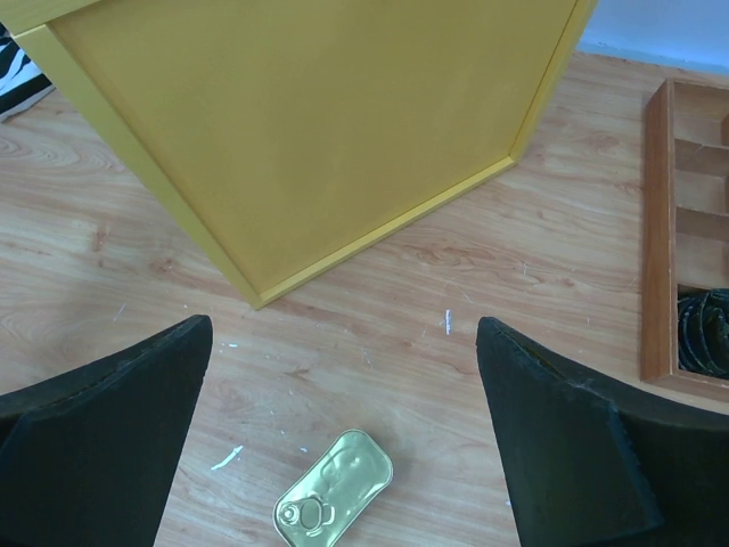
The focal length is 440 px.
Give an estimate of the distance between the brown compartmented tray at pixel column 658, row 238 and the point at column 671, row 236. (Unit: inches)
Answer: I'd say 0.8 in.
